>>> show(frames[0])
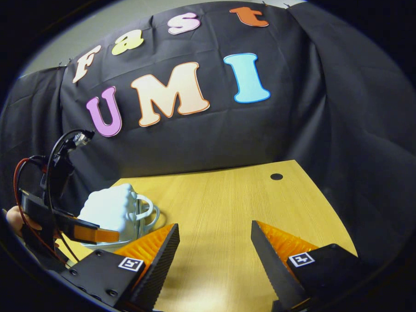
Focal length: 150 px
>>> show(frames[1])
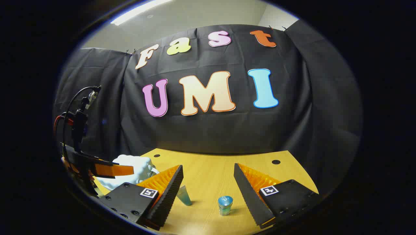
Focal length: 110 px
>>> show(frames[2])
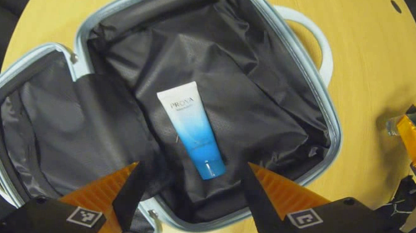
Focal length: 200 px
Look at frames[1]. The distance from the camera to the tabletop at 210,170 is 52 centimetres.
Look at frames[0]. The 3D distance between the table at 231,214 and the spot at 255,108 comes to 52 centimetres.
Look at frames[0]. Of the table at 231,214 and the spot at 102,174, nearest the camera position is the table at 231,214.
